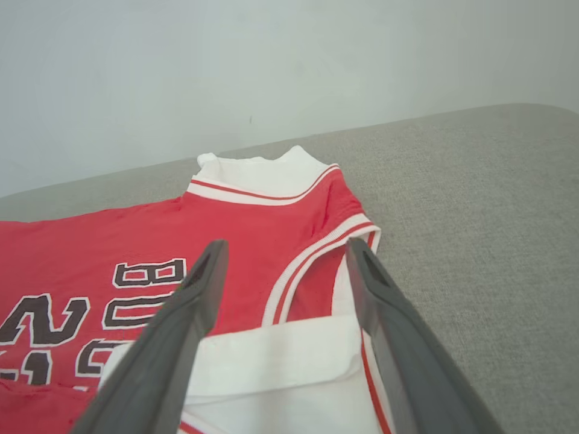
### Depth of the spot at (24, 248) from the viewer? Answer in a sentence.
The distance between the lens and the spot at (24, 248) is 11.9 inches.

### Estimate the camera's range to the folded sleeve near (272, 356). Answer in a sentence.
The folded sleeve near (272, 356) lies at roughly 5.9 inches from the camera.

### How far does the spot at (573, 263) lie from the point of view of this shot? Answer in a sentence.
The spot at (573, 263) appears at a camera distance of 6.6 inches.

